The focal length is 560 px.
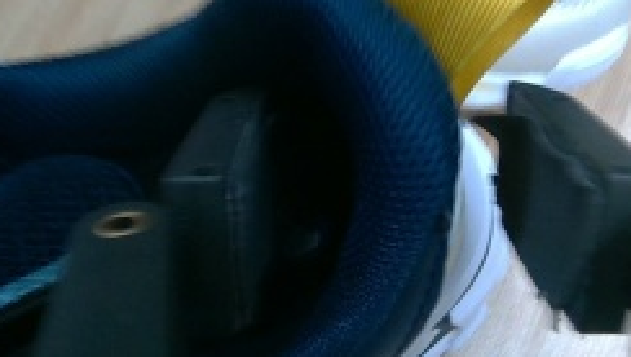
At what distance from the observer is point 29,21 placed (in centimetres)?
19.4

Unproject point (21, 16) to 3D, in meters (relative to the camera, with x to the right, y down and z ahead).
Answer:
(-0.100, -0.056, 0.195)

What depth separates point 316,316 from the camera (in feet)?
0.275

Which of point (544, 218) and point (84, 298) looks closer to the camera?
point (84, 298)

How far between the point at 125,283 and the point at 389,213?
0.118 feet

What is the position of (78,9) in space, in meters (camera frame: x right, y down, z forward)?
(-0.081, -0.059, 0.195)

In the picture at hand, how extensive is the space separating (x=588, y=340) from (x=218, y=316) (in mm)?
115

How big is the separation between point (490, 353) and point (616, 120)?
8.3 centimetres

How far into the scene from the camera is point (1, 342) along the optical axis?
0.222 feet

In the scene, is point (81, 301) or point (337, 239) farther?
point (337, 239)

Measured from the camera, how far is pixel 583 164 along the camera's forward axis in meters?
0.075

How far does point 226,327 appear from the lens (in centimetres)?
7.8

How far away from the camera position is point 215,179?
0.238ft

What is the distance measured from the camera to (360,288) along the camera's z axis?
82mm

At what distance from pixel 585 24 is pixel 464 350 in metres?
0.091

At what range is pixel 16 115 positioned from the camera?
102 mm

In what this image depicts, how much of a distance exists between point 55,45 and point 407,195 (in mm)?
156

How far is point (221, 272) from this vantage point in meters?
0.076

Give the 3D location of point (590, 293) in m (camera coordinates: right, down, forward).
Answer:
(0.038, 0.016, 0.076)

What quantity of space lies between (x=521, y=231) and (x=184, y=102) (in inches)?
2.50
